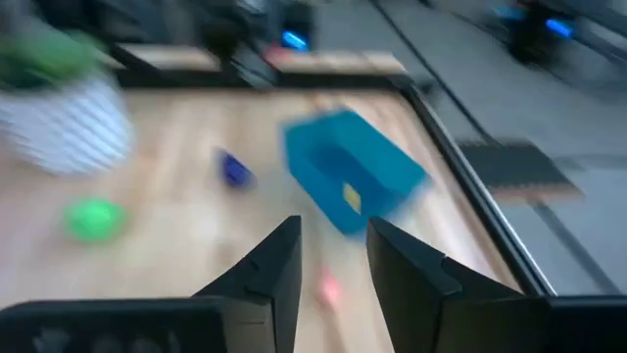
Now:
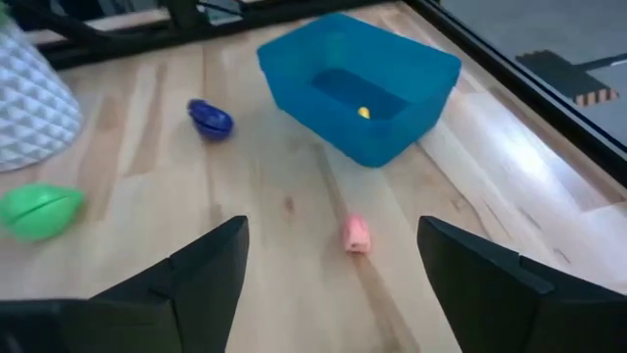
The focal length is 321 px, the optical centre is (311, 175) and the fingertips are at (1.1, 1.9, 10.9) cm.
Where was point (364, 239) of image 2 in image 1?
[333, 295]
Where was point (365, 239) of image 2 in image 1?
[333, 296]
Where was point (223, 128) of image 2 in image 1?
[242, 181]
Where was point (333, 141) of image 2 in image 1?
[324, 209]
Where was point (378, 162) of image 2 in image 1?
[352, 230]
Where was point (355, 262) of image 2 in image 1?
[322, 313]
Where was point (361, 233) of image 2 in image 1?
[332, 290]
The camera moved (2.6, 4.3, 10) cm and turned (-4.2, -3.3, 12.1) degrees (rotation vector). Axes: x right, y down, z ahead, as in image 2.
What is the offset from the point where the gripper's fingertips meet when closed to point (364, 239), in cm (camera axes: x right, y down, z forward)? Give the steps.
Same point in image 1: (333, 295)
Lens distortion: small
Corrected for the turn = (333, 295) rotated by (4.2, 3.3, -12.1) degrees = (373, 261)
Parallax in y = 261 - 239 = 22 px
Pixels from centre = 261 - 175 = 86 px
Depth = (focal length * move down - pixels from centre * move ahead) / parallax = (321 * 4.3 - 86 * 10) / 22 = (1380.3 - 860) / 22 = 520.3 / 22 = 23.6 cm
Right of the camera = (x - centre x) * depth / focal length = (364 - 311) * 23.6 / 321 = 3.9 cm
Down from the camera = (y - centre y) * depth / focal length = (239 - 175) * 23.6 / 321 = 4.7 cm
Offset = (right, down, depth) - fingertips = (3.9, 4.7, 23.6) - (1.1, 1.9, 10.9) = (2.8, 2.8, 12.7) cm
Between the fingers? no
